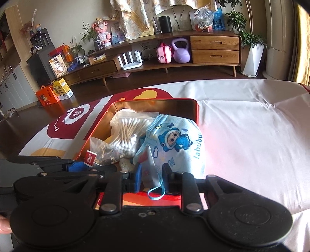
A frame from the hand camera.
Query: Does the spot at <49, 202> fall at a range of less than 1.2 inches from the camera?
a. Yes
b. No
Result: b. No
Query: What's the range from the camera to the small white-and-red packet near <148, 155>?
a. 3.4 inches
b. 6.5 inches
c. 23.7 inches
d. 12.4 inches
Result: b. 6.5 inches
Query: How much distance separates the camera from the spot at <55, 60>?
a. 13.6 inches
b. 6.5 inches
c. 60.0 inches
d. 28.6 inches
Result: c. 60.0 inches
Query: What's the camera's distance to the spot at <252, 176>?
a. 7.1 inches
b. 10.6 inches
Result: a. 7.1 inches
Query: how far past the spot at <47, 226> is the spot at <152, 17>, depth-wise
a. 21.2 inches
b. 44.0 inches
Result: b. 44.0 inches
